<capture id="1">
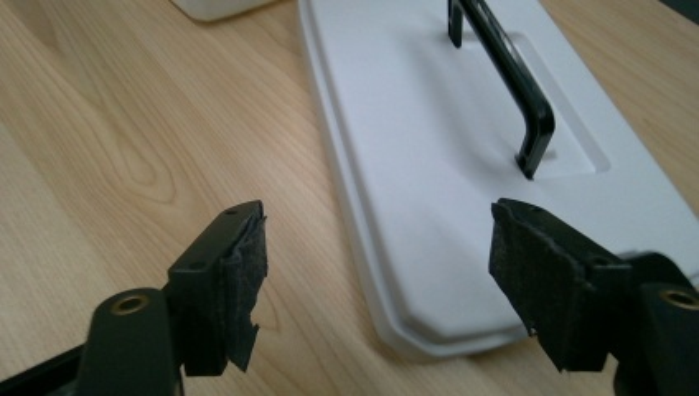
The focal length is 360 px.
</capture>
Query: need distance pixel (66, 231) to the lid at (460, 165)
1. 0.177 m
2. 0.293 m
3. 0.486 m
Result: 1.
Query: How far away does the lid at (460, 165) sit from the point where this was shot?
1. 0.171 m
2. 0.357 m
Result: 1.
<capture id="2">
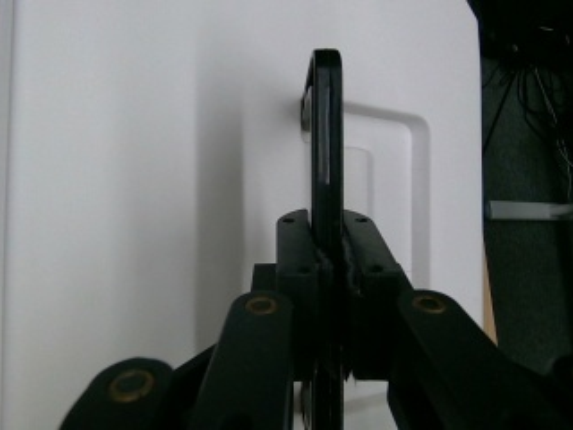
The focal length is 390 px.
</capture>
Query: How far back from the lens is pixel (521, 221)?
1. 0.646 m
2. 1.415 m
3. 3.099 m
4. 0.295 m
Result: 2.
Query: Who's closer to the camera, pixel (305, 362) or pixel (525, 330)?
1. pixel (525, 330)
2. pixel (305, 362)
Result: 2.
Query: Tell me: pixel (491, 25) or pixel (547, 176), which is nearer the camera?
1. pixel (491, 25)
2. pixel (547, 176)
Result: 1.
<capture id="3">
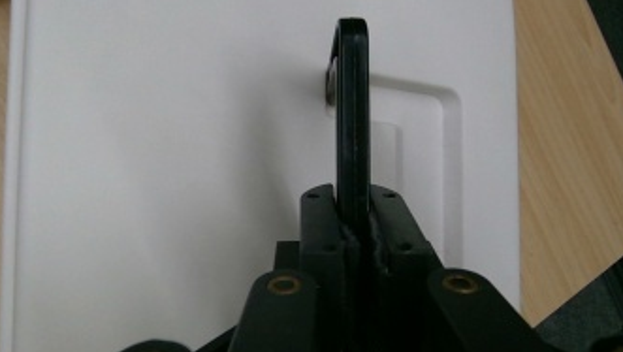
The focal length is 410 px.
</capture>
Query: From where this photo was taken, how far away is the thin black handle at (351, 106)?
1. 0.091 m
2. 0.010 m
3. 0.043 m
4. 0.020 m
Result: 1.
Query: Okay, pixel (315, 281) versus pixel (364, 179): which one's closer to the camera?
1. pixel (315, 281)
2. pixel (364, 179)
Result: 1.
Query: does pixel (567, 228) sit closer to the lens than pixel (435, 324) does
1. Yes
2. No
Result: 2.
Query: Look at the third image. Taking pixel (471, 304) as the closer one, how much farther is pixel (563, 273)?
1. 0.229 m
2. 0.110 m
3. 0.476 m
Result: 1.
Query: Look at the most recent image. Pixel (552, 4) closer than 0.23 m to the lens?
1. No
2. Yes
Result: 1.
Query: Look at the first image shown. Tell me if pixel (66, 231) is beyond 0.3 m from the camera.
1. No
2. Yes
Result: 1.
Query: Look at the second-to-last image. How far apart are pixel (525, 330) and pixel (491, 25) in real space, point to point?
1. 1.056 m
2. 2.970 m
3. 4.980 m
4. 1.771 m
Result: 1.
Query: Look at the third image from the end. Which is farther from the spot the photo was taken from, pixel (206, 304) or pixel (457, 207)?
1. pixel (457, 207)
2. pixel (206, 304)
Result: 1.
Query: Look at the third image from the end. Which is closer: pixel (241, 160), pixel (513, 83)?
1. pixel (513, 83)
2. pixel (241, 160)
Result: 1.
